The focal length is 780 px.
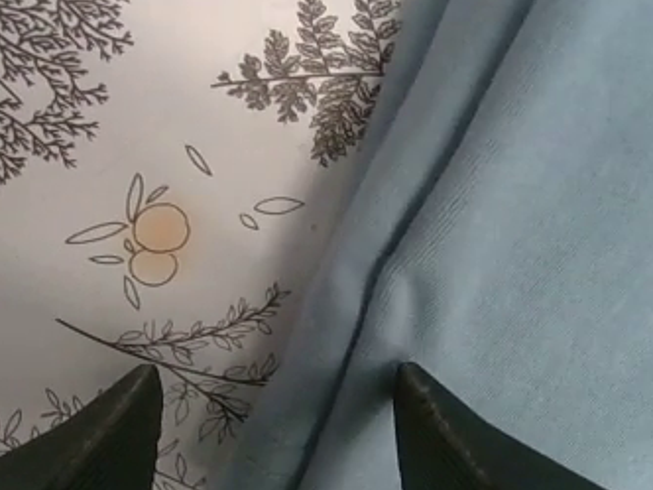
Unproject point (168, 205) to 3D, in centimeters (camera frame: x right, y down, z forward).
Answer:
(-2.8, -0.7, 13.5)

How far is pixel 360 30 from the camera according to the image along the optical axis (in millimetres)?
135

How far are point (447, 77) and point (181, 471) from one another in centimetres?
9.8

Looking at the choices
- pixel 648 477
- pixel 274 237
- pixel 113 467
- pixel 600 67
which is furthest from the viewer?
pixel 648 477

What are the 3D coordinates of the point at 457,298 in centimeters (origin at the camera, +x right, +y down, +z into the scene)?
(2.3, 0.9, 13.7)

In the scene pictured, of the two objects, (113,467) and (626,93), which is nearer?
(113,467)

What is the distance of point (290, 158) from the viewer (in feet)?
0.459

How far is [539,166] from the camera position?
0.130 m

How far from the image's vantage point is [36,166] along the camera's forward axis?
4.86 inches

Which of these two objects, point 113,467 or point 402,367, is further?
point 402,367

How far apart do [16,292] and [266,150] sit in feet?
0.165

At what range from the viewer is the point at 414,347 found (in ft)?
0.461

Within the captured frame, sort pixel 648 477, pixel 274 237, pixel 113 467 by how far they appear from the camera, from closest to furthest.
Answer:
pixel 113 467
pixel 274 237
pixel 648 477

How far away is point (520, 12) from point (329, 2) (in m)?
0.031

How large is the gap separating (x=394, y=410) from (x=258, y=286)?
0.114ft

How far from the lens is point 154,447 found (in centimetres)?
13.3

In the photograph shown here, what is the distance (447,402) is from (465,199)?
0.033 metres

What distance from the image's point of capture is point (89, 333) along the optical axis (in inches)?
5.50

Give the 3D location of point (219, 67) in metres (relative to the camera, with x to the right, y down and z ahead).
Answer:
(-0.018, -0.029, 0.128)

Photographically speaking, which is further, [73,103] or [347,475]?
[347,475]

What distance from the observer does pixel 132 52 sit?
0.122 m

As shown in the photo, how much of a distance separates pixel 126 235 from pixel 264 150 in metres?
0.028

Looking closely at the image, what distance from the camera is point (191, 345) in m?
0.149
